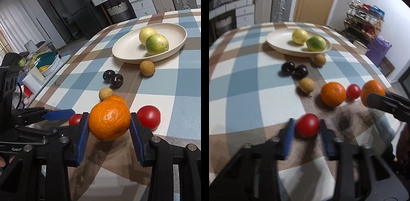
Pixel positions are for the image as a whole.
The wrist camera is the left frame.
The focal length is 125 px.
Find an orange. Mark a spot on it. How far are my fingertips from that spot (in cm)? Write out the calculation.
Where the fingertips would meet: at (110, 120), depth ≈ 12.9 cm
Orange: at (108, 120), depth ≈ 10.0 cm
Forward = object depth − fingertip depth = 10.0 − 12.9 = -2.9 cm
Right of the fingertips ≈ -0.2 cm
Down from the fingertips ≈ -0.8 cm
Distance = √(forward² + right² + down²) = √((-2.9)² + (-0.2)² + (-0.8)²) = 3.0 cm
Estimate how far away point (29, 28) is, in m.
2.739
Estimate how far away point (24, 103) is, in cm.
66.0
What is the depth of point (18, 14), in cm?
237.0
